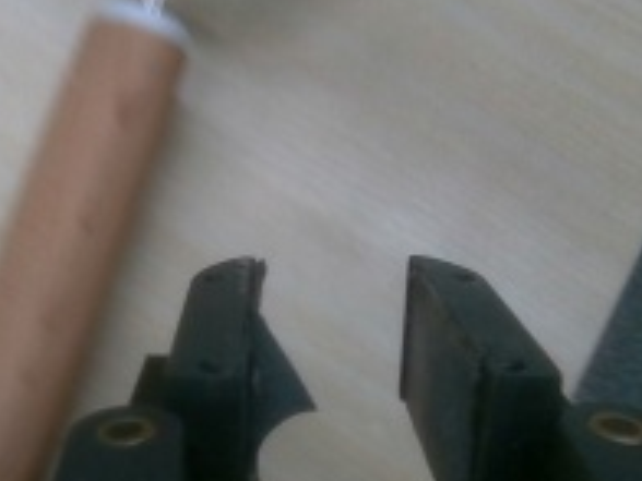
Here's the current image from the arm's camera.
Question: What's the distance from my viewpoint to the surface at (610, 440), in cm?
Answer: roughly 6.7 cm

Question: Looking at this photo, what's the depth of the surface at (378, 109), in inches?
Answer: roughly 6.0 in

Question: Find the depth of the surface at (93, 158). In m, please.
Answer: roughly 0.132 m

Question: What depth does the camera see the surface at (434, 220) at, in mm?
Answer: roughly 151 mm

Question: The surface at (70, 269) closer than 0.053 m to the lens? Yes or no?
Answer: no

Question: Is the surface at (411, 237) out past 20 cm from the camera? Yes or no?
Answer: no

